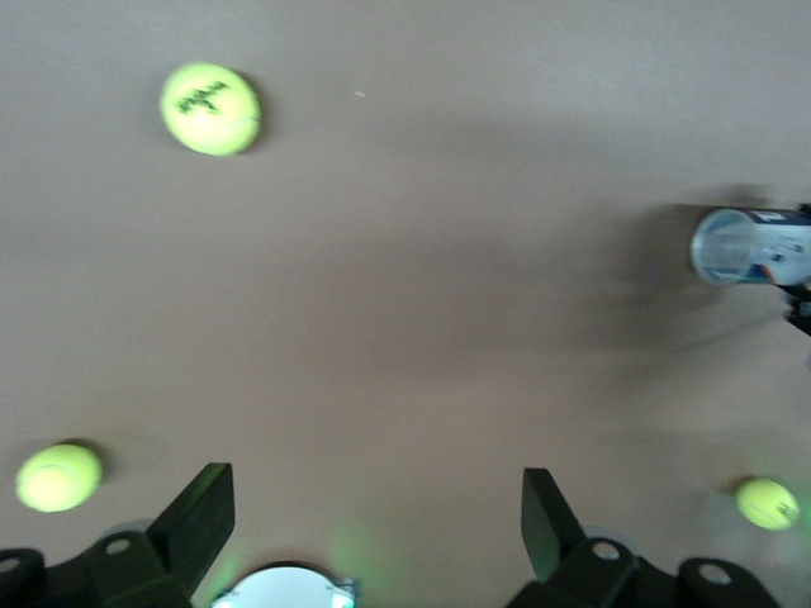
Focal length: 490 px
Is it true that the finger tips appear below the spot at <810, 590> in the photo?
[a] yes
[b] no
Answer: [b] no
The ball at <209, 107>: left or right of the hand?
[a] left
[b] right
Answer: [a] left
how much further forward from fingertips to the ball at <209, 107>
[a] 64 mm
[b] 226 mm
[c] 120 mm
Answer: [b] 226 mm
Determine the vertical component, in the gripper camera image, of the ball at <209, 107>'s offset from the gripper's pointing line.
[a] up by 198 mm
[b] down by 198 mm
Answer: [a] up by 198 mm
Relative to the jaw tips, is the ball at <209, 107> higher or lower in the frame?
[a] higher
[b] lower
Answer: [a] higher
